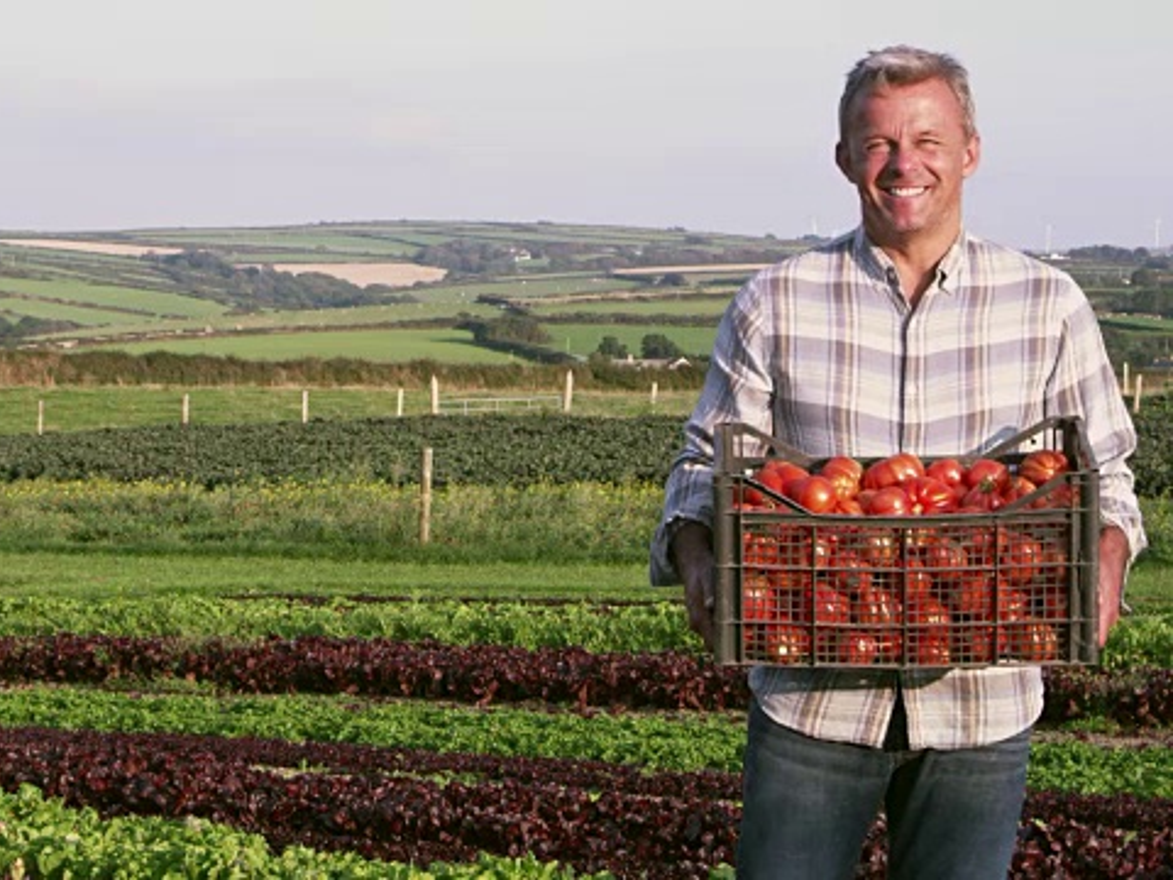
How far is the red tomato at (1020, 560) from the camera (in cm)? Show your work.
Endpoints: (1023, 535), (1023, 585)
Physical size ~ 9.6 cm
Apparent size = 585 - 535 = 50 px
Focal length ~ 2170 px
Distance from the camera = focal length * physical size / apparent size = 2170 * 9.6 / 50 = 416.6 cm
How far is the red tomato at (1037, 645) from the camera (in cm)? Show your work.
Endpoints: (1010, 642), (1060, 642)
Physical size ~ 9.5 cm
Apparent size = 1060 - 1010 = 50 px
Distance from the camera = focal length * physical size / apparent size = 2170 * 9.5 / 50 = 412.3 cm
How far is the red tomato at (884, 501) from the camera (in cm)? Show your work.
Endpoints: (860, 503), (912, 503)
Physical size ~ 9.9 cm
Apparent size = 912 - 860 = 52 px
Distance from the camera = focal length * physical size / apparent size = 2170 * 9.9 / 52 = 413.1 cm
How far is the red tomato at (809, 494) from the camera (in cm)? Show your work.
Endpoints: (788, 494), (836, 494)
Physical size ~ 9.2 cm
Apparent size = 836 - 788 = 48 px
Distance from the camera = focal length * physical size / apparent size = 2170 * 9.2 / 48 = 415.9 cm
